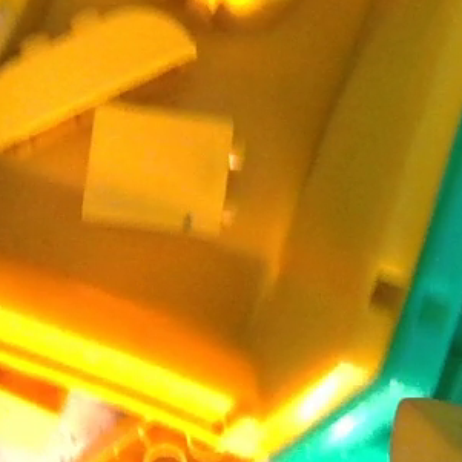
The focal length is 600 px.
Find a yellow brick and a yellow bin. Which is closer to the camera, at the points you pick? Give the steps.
Yellow brick: at (157, 169), depth ≈ 16.4 cm
Yellow bin: at (412, 126), depth ≈ 12.8 cm
Depths: 12.8 < 16.4
Closer to the camera: yellow bin
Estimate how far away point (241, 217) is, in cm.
19.6
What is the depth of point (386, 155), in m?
0.137
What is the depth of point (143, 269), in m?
0.194
